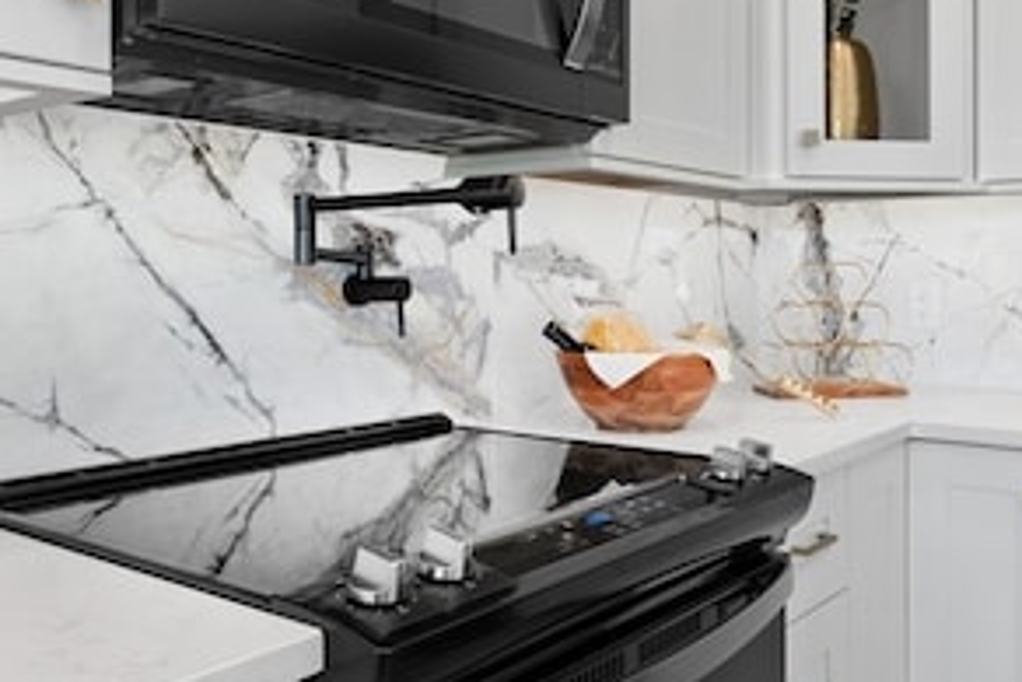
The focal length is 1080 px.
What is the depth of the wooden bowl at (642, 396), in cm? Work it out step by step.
Edge pixels: (563, 380), (719, 381)
Physical size ≈ 26.1 cm
Size in the image = √((719 − 563)² + (381 − 380)²) = 156 px
Distance = focal length × physical size / size in the image = 1080 × 26.1 / 156 = 180.7 cm
